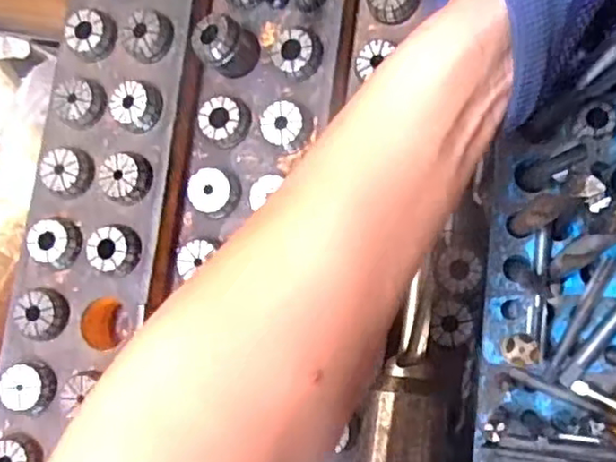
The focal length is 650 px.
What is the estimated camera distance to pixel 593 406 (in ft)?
1.164

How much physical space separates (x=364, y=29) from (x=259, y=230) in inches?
9.05

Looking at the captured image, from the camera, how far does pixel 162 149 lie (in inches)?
16.33

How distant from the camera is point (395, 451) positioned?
1.158 ft

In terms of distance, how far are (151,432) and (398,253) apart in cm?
11.0

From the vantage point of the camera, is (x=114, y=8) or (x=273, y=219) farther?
(x=114, y=8)

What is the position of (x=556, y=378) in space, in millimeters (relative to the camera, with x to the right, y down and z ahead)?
(142, 85, 358)

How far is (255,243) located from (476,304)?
19.5 centimetres

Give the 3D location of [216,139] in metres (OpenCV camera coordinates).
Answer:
(-0.056, -0.056, 0.419)

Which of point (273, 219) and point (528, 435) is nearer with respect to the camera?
point (273, 219)

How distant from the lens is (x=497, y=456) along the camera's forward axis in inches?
14.71

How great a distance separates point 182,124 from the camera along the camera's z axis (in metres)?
0.428

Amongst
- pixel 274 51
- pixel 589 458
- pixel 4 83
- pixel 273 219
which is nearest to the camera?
pixel 273 219

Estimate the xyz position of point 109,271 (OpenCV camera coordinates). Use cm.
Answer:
(-11.8, 2.6, 40.6)

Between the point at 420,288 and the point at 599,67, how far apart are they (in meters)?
0.157

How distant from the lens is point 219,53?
1.338 ft

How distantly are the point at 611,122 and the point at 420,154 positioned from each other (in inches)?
6.50

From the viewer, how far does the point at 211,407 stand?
21.3 cm

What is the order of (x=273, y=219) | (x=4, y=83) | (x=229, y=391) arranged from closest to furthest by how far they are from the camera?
(x=229, y=391) → (x=273, y=219) → (x=4, y=83)

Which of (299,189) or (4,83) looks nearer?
(299,189)

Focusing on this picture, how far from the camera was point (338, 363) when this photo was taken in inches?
9.24

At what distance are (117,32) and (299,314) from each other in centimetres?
28.4

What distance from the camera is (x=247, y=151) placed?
42.0cm
